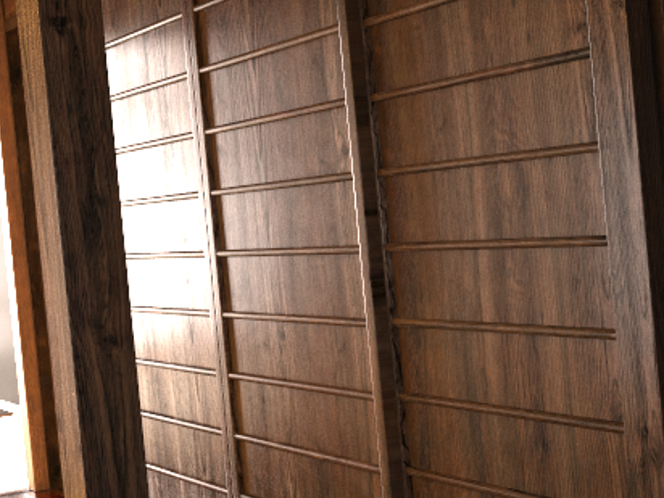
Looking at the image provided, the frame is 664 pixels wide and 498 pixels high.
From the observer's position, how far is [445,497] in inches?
141

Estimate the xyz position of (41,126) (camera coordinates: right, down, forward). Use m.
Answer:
(-0.46, -0.19, 2.21)

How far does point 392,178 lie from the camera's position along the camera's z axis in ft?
12.0

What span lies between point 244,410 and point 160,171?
3.00ft

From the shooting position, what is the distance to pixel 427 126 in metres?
3.48

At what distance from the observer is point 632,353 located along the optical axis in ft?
9.26

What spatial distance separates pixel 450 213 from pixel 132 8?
1.91 meters

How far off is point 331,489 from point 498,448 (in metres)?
0.77

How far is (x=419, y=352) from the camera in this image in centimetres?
362

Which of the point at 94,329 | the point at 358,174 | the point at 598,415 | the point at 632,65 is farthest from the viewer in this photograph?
the point at 358,174

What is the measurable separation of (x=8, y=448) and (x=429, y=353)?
14.3ft

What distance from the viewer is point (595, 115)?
9.70 ft

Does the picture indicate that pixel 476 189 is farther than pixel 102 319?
Yes

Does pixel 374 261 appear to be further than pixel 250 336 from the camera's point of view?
No

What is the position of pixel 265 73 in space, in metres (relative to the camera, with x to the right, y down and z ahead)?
(-0.19, -0.50, 4.09)

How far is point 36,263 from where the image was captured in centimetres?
616

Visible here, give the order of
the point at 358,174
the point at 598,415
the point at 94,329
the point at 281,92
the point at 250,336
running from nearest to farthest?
1. the point at 94,329
2. the point at 598,415
3. the point at 358,174
4. the point at 281,92
5. the point at 250,336

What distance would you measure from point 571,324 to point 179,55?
77.7 inches

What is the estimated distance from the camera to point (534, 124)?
123 inches

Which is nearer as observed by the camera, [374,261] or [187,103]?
[374,261]

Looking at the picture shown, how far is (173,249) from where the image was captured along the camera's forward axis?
4.80 m

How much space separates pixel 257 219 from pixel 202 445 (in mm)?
928

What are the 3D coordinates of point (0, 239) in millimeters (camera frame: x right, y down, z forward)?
(-2165, -63, 9210)
